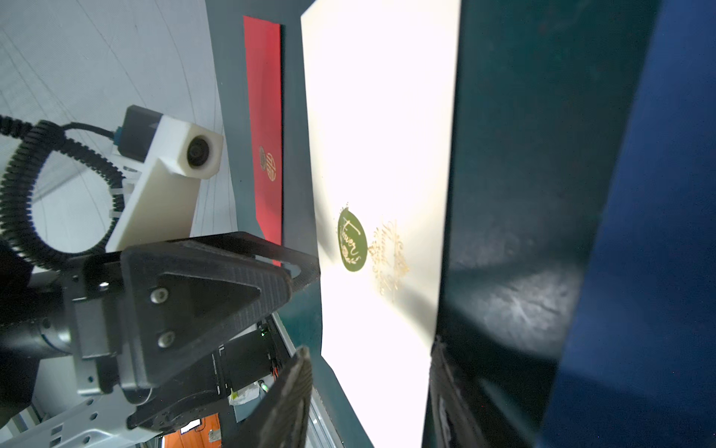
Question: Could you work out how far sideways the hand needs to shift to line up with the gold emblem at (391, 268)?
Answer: 0.4 inches to the right.

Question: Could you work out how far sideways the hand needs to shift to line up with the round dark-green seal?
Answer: 0.3 inches to the left.

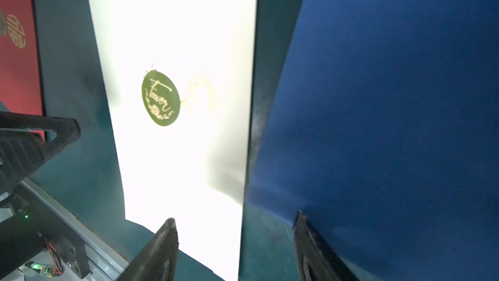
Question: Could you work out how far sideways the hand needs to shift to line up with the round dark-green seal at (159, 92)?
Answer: 1.7 inches to the left.

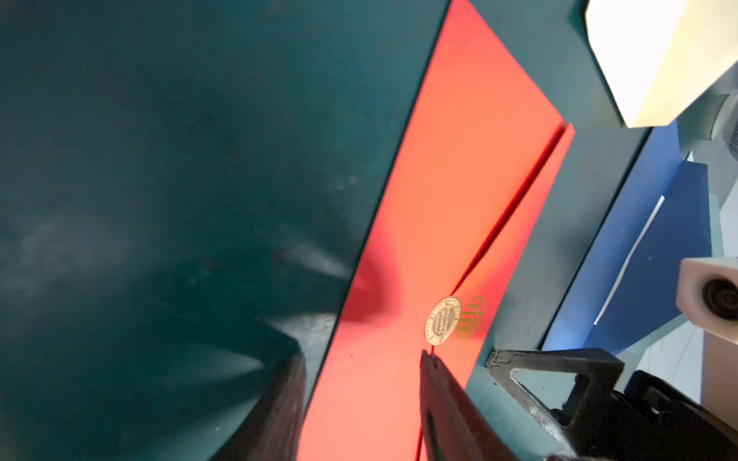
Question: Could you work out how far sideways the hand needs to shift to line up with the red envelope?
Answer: 2.1 inches to the right.

